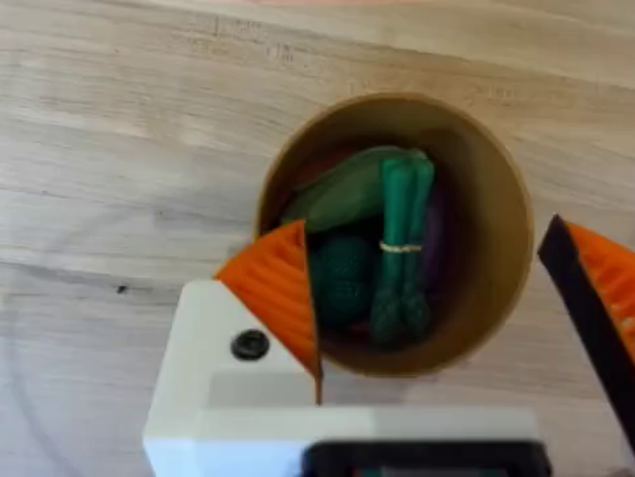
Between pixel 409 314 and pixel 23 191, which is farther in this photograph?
pixel 23 191

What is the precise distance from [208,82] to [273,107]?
0.158 ft

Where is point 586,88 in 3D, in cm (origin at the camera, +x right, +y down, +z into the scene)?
(20.5, -11.4, 37.0)

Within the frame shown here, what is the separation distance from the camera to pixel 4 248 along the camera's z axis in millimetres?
308

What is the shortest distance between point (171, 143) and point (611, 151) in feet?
1.063

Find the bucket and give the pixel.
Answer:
(492, 227)

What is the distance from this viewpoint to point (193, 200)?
0.326 metres

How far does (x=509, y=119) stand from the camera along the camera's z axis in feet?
1.180

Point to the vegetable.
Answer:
[401, 245]

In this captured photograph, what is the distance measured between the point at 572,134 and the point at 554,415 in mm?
204

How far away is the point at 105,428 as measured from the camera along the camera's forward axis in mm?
301

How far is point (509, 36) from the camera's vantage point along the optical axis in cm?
36.8

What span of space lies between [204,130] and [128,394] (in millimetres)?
181

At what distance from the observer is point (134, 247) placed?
0.318 m

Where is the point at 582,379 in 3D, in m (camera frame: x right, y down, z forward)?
(0.187, 0.099, 0.341)

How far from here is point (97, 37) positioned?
33.1cm

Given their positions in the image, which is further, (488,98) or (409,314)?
(488,98)

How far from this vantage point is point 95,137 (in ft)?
1.064
